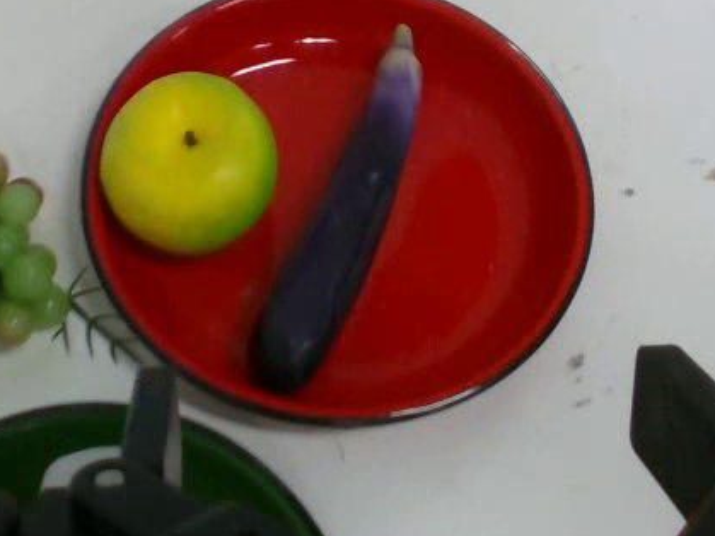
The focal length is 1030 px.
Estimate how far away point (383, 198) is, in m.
0.485
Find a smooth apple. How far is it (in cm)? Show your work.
Pixel: (190, 161)
Endpoints: (125, 228), (252, 101)
Span in the image = √((252 - 125)² + (228 - 101)²) = 180 px
Physical span ≈ 8.3 cm
Distance = focal length · physical span / span in the image = 1030 · 8.3 / 180 = 47.5 cm
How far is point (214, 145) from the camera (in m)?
0.461
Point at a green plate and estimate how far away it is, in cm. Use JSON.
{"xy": [31, 456], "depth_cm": 45.2}
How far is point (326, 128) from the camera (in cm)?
54.3
